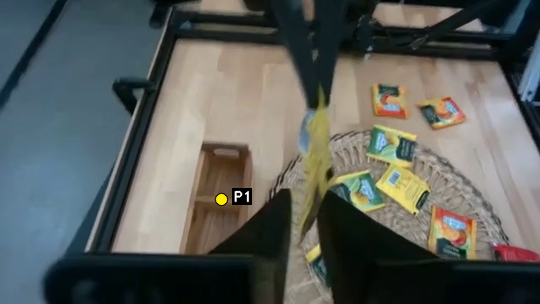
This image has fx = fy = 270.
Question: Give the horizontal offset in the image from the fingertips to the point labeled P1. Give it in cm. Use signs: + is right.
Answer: -9.0

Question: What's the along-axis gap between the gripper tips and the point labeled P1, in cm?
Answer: 27.8

